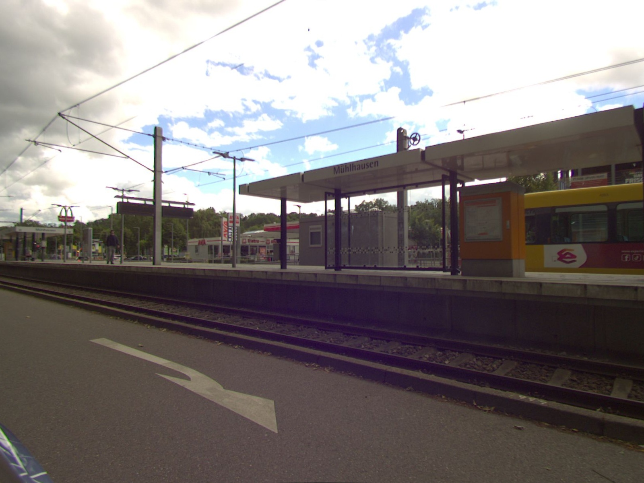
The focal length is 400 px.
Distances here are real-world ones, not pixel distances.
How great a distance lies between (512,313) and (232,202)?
35.9 ft

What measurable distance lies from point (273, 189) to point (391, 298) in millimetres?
4906

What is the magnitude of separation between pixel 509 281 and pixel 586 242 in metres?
7.31

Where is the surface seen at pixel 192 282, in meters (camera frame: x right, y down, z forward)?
(-4.57, 1.41, 14.25)

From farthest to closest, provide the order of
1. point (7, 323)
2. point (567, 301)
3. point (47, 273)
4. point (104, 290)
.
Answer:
point (47, 273) → point (104, 290) → point (7, 323) → point (567, 301)

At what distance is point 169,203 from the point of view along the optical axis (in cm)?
2017

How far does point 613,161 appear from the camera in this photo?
27.5ft

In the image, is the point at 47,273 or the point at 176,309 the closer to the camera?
the point at 176,309

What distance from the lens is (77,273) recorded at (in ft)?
73.8

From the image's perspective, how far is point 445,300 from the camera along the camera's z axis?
7998 mm

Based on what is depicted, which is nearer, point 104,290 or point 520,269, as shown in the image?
point 520,269

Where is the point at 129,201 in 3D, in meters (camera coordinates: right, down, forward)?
(-9.04, -1.83, 18.93)

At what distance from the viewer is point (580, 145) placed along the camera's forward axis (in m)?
7.25

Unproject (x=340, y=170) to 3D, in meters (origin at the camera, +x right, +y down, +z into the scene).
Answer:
(0.46, -1.71, 9.87)

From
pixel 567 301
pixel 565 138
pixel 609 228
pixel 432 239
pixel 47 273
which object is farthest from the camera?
pixel 432 239

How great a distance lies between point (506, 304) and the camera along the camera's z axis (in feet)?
23.8

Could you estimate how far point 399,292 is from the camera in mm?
8000

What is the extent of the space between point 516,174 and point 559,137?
2.98 metres

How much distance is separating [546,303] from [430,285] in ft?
6.27

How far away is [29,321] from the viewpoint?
9003mm

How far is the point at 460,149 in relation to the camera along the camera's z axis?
309 inches

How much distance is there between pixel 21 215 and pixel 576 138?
6045cm

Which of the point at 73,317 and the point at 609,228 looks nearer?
the point at 73,317
